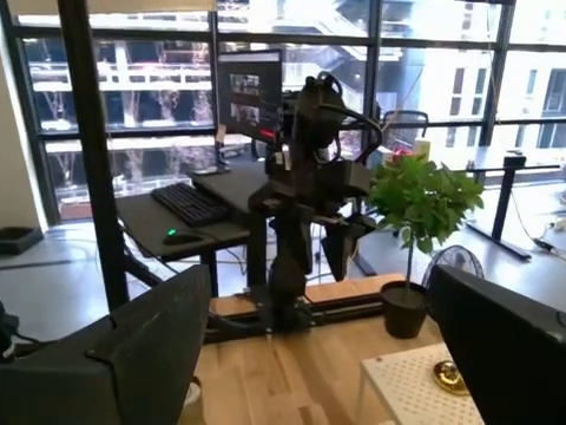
Input: Along the viewing direction, how far away is the spot at pixel (217, 328), in feet? Answer in a sentence.
Output: The camera is separated from the spot at pixel (217, 328) by 2.9 feet.
Input: Less than 0.6 feet from the camera: is that where the spot at pixel (460, 348) is? Answer yes or no.
Output: yes
Input: If you measured from the camera, would the spot at pixel (18, 221) or the spot at pixel (494, 38) be closer? Answer in a sentence.
Output: Between the spot at pixel (18, 221) and the spot at pixel (494, 38), the lens is nearest to the spot at pixel (18, 221).
